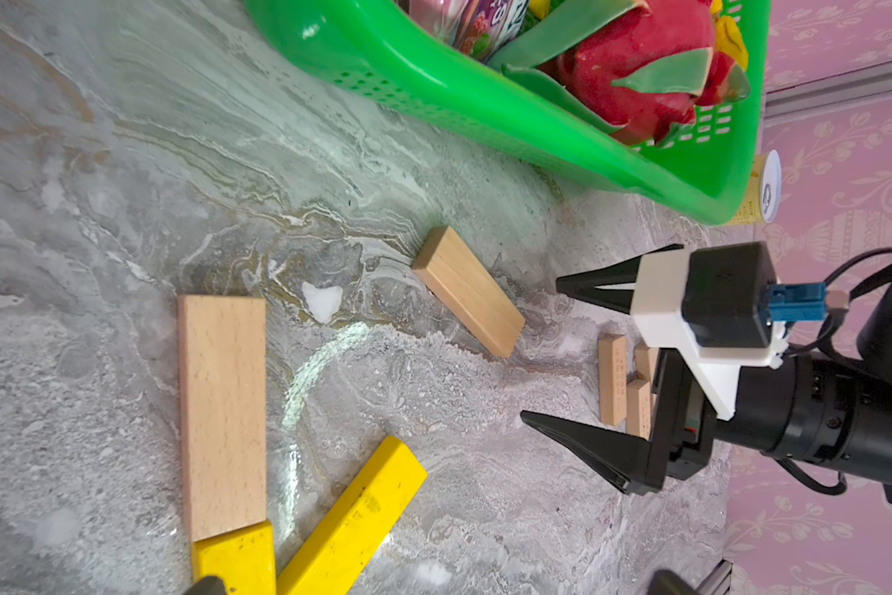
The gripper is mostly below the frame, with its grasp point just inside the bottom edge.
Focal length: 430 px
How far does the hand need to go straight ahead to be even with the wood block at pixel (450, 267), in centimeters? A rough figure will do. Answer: 17 centimeters
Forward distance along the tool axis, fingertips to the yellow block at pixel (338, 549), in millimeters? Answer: 85 millimeters
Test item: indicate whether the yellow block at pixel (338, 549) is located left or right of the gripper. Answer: left
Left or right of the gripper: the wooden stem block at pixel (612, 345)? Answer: right
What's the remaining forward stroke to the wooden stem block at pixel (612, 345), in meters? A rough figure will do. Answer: 0.28 meters
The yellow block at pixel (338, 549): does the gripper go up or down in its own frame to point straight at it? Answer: down
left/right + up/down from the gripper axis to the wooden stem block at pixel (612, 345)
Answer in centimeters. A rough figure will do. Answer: 15 centimeters right / 8 centimeters down
